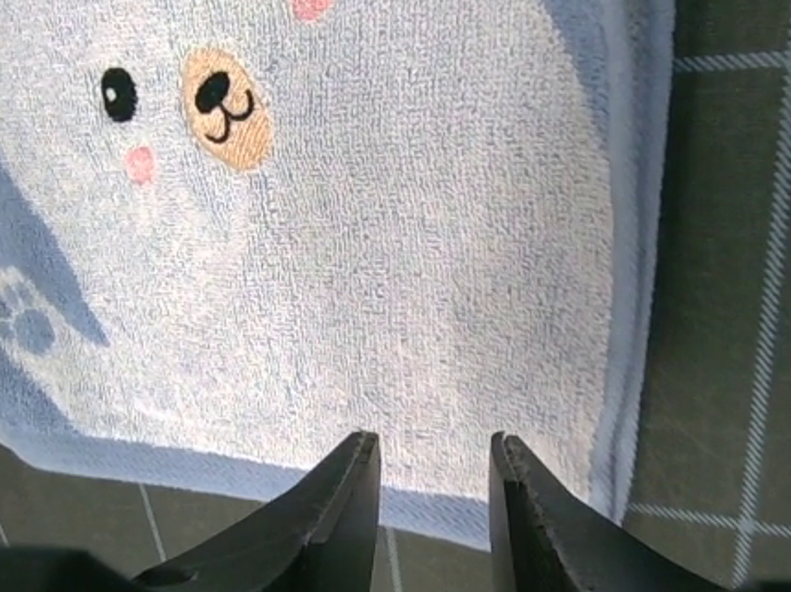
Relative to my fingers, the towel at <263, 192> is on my left.
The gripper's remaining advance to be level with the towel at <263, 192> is 7.3 cm.
